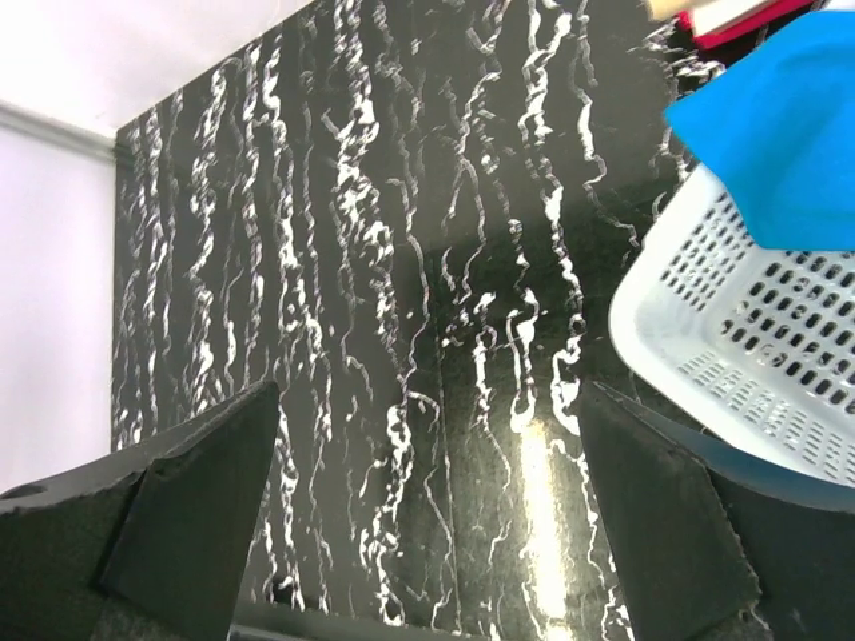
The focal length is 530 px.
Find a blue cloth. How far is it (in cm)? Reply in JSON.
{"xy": [770, 126], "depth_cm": 27.1}
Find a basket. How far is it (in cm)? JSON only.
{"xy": [740, 327], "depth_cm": 35.9}
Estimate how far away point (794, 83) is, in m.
0.259
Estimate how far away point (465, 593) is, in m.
0.453
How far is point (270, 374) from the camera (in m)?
0.609
